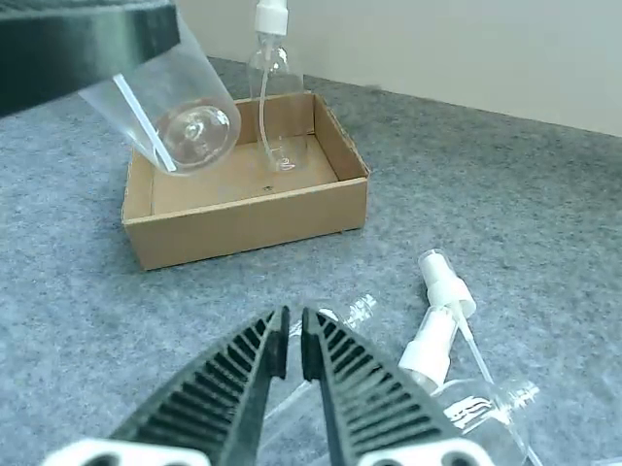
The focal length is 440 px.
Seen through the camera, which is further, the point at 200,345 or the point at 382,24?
the point at 382,24

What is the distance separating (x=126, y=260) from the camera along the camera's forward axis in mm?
296

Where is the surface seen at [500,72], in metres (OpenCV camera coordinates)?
(0.166, -0.151, 0.409)

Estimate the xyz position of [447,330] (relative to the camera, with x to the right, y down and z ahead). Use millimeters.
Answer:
(64, 49, 223)

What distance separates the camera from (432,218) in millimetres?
315

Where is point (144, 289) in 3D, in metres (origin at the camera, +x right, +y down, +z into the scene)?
(-0.111, 0.035, 0.276)

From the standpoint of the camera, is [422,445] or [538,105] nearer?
[422,445]

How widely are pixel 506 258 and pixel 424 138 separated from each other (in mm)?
160

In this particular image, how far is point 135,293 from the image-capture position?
0.274 meters

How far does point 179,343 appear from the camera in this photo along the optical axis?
244 mm

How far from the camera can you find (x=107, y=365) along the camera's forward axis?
235 millimetres

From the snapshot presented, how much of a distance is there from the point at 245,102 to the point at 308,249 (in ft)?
0.514

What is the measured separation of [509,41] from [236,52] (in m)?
0.331

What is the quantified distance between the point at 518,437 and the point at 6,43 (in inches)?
8.84

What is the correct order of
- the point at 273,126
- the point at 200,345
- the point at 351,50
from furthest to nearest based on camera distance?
the point at 351,50 > the point at 273,126 > the point at 200,345

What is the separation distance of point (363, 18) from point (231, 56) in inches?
7.91

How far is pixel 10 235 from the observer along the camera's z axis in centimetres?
32.2

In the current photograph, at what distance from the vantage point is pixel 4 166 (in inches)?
15.67

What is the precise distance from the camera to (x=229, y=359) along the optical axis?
0.105 m

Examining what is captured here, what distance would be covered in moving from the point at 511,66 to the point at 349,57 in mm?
169

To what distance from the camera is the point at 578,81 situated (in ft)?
1.242

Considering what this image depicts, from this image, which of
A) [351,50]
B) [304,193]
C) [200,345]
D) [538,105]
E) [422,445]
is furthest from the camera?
[351,50]

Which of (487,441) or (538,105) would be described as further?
(538,105)
